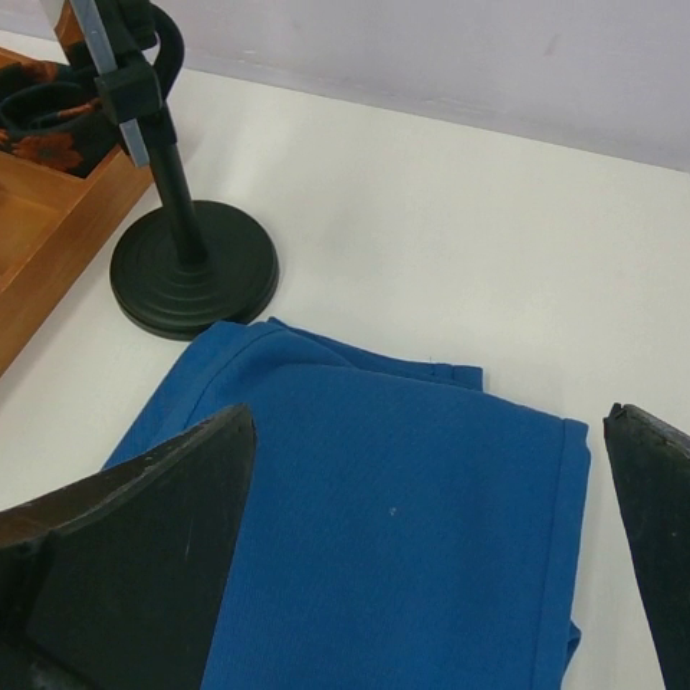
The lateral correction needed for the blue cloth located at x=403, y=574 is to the left.
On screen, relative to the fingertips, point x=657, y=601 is lower.
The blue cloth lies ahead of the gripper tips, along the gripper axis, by 3.2 centimeters.
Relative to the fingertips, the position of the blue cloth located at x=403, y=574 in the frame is lower.
